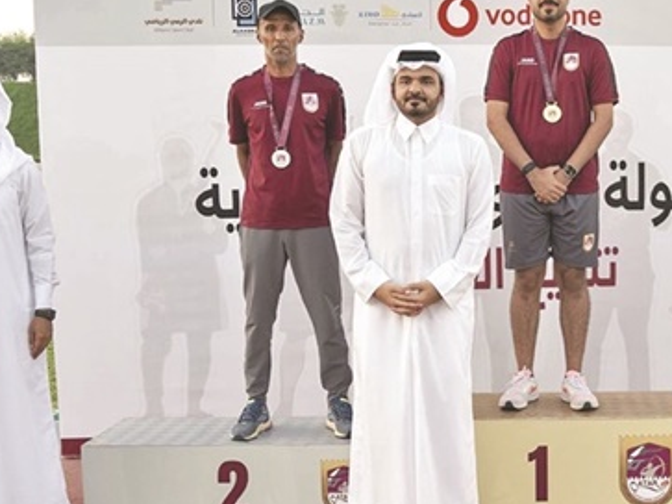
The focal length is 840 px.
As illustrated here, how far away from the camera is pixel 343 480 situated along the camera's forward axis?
3.21m

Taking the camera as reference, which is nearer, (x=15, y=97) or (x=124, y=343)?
(x=124, y=343)

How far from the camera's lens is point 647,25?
13.4ft

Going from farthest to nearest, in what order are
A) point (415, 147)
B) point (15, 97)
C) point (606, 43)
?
1. point (15, 97)
2. point (606, 43)
3. point (415, 147)

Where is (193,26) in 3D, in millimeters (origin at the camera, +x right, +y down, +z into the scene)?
(-694, -1107, 4229)

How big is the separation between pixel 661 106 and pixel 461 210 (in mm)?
1792

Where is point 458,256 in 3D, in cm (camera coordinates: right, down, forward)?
(43, 2, 289)

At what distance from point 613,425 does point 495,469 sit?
0.48 meters

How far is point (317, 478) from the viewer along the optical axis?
10.6 ft

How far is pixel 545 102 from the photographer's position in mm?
3213

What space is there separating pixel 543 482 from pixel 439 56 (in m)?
1.64

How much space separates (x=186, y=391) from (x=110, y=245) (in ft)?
2.71

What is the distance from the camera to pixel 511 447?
3.14m

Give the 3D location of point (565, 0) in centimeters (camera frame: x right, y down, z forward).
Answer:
(88, -97, 316)

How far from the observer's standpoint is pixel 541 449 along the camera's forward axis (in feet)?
10.3

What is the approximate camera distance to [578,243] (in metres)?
3.23

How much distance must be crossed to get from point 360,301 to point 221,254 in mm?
1516

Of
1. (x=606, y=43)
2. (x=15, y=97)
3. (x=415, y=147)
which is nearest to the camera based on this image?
(x=415, y=147)

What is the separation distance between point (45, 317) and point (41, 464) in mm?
522

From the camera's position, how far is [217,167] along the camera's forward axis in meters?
4.30

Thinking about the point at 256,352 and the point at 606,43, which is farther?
the point at 606,43

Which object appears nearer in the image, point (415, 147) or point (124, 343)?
point (415, 147)

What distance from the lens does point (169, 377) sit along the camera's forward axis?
4364 millimetres
